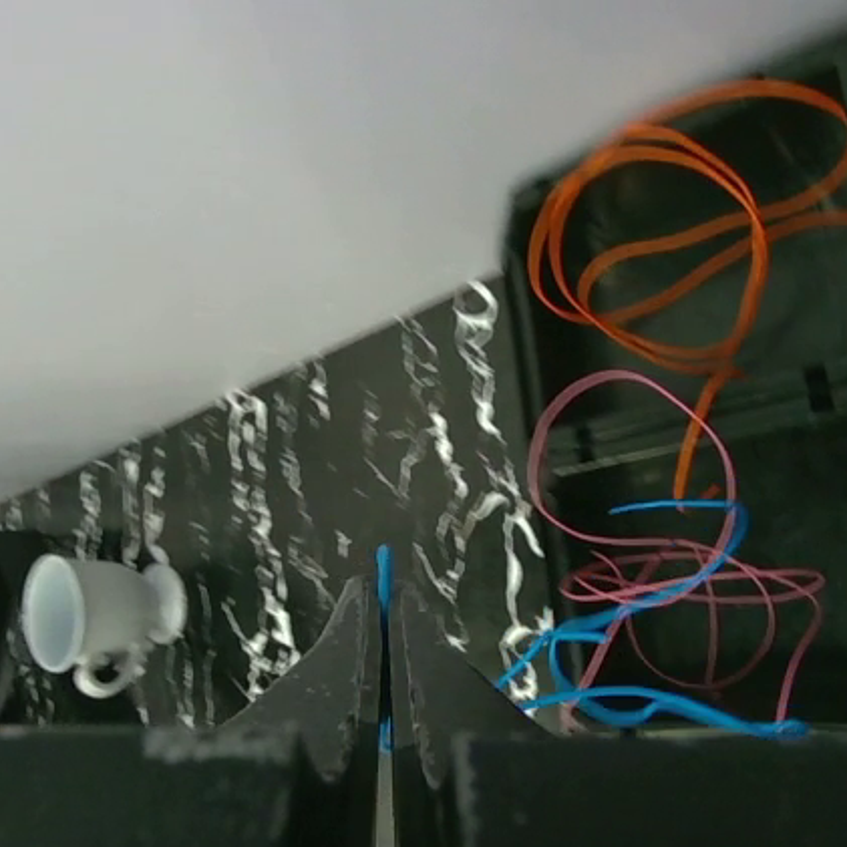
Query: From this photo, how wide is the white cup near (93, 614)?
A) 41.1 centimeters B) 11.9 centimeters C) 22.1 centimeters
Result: B) 11.9 centimeters
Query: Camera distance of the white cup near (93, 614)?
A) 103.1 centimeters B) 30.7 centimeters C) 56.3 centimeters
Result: C) 56.3 centimeters
